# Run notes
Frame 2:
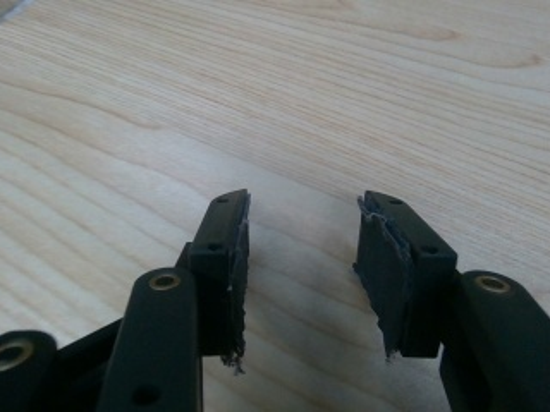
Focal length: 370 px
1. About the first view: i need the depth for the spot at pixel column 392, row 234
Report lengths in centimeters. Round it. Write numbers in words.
Eight centimetres
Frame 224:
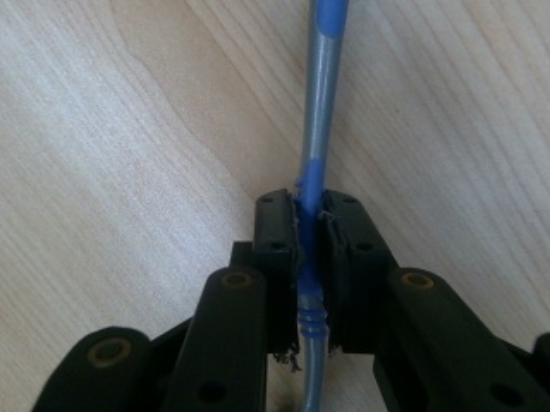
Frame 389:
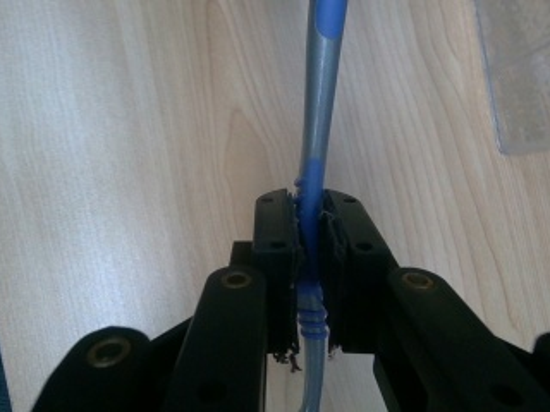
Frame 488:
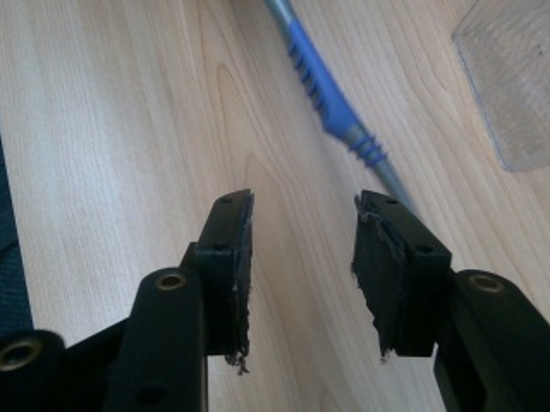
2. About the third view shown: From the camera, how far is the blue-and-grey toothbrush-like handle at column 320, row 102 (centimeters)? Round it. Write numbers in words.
Eight centimetres
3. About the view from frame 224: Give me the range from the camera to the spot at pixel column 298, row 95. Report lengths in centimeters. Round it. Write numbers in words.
Eleven centimetres
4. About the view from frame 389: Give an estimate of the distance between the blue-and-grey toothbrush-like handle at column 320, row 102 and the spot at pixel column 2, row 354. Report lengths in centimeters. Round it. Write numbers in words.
Eighteen centimetres
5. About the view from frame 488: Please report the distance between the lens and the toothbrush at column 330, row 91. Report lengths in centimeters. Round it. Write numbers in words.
Twelve centimetres
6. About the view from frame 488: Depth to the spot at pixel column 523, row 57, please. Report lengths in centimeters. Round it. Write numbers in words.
Nineteen centimetres
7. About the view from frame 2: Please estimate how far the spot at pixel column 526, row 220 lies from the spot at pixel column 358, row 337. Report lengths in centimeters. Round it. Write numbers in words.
Seven centimetres
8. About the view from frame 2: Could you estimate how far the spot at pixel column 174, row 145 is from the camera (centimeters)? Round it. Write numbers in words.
Thirteen centimetres
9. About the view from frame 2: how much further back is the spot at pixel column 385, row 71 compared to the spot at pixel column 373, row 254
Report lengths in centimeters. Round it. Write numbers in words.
Six centimetres
